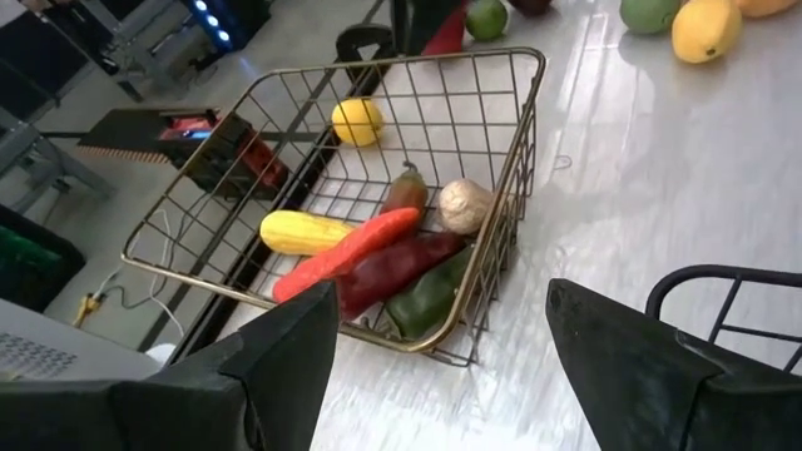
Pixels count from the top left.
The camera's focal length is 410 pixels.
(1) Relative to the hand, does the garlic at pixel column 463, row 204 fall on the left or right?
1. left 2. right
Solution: 2
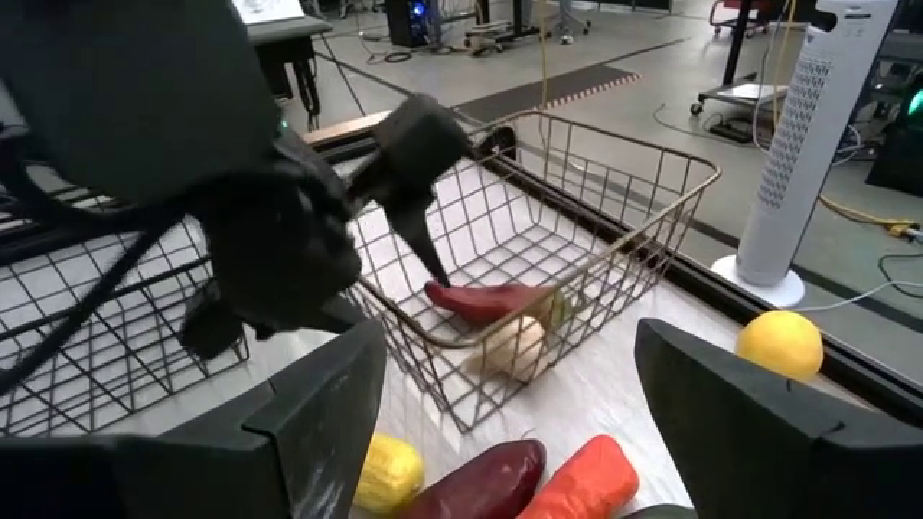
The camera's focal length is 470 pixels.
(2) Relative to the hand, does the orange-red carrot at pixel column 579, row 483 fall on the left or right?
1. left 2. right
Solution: 2
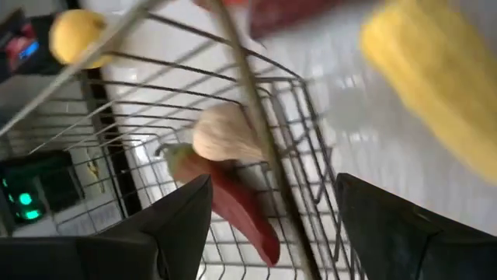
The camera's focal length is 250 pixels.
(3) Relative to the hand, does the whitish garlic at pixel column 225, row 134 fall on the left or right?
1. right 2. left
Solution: 2
